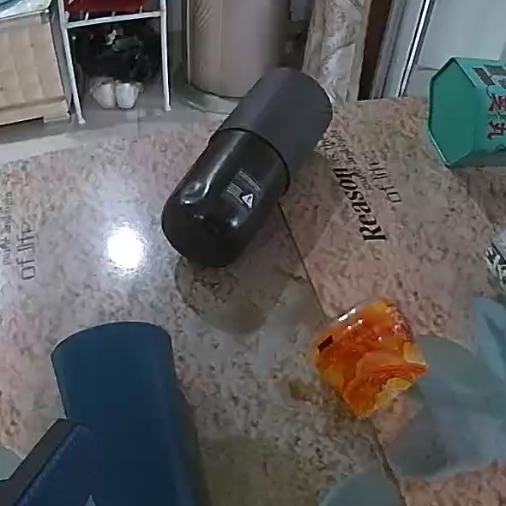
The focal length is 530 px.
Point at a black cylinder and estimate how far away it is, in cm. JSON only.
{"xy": [237, 182], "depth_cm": 35.7}
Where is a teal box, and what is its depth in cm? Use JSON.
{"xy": [490, 112], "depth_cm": 43.4}
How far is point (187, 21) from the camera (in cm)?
151.3
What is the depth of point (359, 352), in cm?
30.1
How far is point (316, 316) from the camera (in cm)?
38.0
